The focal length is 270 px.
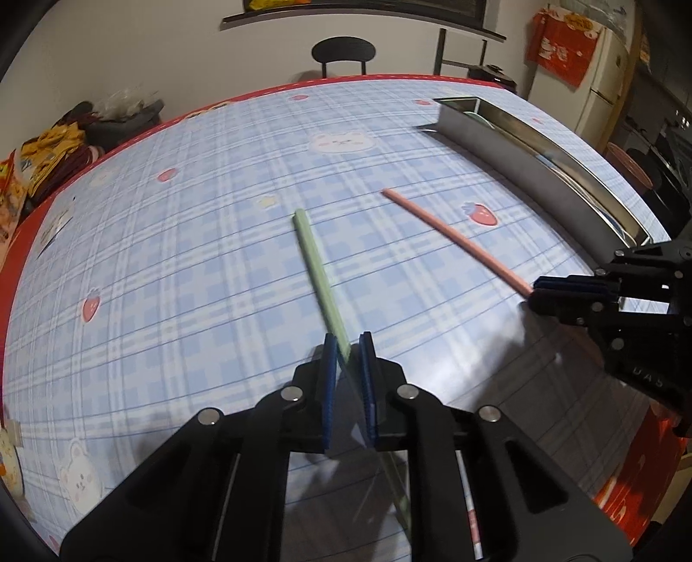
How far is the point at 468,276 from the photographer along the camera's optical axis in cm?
15.4

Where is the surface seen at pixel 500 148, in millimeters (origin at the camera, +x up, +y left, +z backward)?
(125, -149, -204)

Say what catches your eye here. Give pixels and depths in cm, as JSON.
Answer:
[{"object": "pink chopstick", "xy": [454, 236], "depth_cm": 16.8}, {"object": "black chair", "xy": [344, 54], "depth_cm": 75.0}, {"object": "green chopstick", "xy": [318, 277], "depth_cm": 15.2}]

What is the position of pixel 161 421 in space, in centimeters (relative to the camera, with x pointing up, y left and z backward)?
(-7.8, 9.9, -10.2)

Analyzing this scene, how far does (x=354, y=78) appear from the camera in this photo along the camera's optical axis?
394 millimetres

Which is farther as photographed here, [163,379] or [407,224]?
[407,224]

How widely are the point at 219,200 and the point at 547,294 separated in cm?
24.5

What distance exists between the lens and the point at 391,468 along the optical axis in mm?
97

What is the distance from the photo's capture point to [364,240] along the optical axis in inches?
6.65

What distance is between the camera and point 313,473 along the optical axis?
9.6 cm

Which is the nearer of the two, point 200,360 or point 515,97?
point 200,360

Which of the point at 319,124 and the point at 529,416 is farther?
the point at 319,124

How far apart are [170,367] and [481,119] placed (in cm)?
37.5

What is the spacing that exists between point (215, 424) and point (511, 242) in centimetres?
20.7

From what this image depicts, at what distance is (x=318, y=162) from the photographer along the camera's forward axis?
22.0cm

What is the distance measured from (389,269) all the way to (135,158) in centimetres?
38.2

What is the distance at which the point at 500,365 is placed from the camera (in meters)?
0.122

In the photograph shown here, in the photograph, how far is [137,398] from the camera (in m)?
0.107
